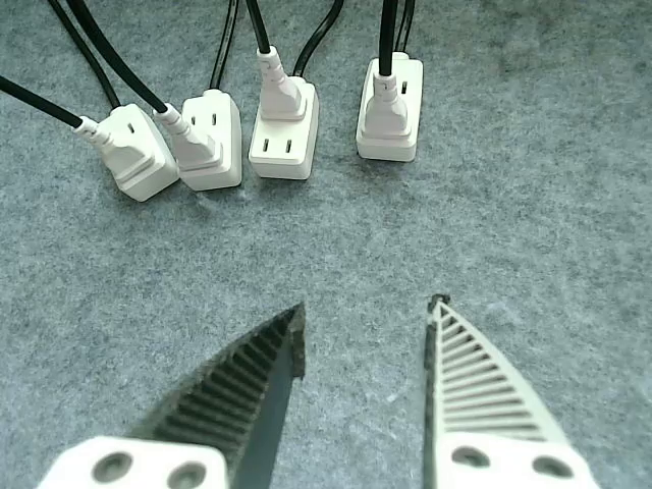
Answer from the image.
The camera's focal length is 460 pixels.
Distance of the surface at (406, 279) from the lens? A rough figure will do. 22cm
How much distance separates the camera from the surface at (496, 342)? A rough figure will do. 21cm
Tell me which of the surface at (501, 470) and the surface at (312, 260) is more distant from the lens. The surface at (312, 260)
how far is it the surface at (350, 412) to the surface at (243, 243)
A rough figure will do. 10cm
Camera distance of the surface at (507, 276)? A rough figure will do. 21cm
Tell me if the surface at (243, 243) is nearer to the camera than 16cm. No
